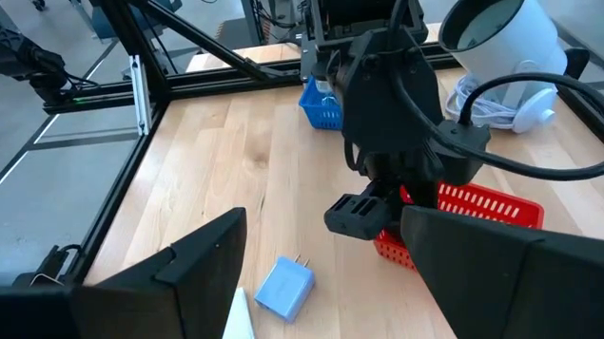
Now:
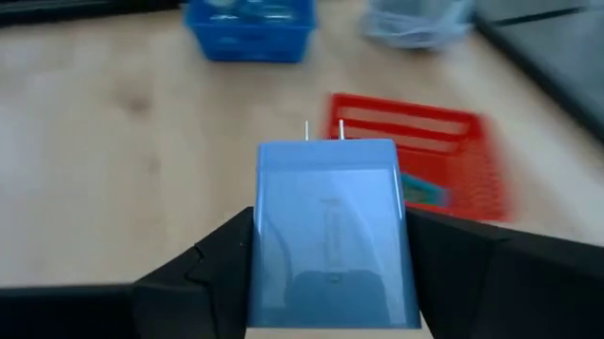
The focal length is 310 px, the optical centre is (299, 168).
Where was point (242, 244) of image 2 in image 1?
on the gripper
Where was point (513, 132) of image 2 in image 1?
[592, 223]
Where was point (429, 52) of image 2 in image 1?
[515, 133]
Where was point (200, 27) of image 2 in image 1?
[309, 106]
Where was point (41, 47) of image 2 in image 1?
[210, 110]
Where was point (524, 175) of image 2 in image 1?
hidden
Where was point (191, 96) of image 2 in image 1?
[296, 155]
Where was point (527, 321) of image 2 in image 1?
on the gripper
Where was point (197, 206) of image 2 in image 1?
[284, 238]
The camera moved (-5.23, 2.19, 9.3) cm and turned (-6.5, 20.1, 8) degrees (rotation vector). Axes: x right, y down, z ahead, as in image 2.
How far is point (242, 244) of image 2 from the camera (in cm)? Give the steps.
Match in image 1: it moves with the camera, so can't triangulate
Estimated depth ~ 8.0 cm
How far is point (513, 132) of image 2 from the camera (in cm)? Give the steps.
Match in image 1: (592, 223)
Lens distortion: small
Corrected for the turn = (592, 223) rotated by (6.5, -20.1, -8) degrees = (433, 154)
Disparity in x = 433 - 513 = -80 px
Pixels from centre = 433 - 299 = 134 px
Depth = (focal length * move right - pixels from centre * move ahead) / disparity = (310 * (-5.23) - 134 * 9.3) / (-80) = (-1621.3 - 1246.2) / (-80) = -2867.5 / (-80) = 35.8 cm
